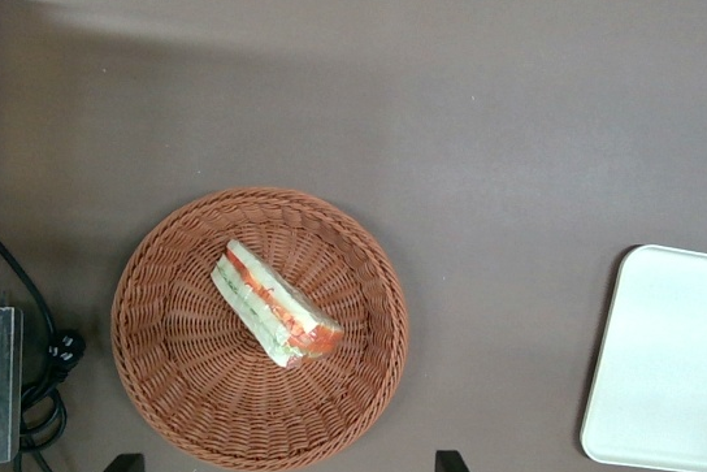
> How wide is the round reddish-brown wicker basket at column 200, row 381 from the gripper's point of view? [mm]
289
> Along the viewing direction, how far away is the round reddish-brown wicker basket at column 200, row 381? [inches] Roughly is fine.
21
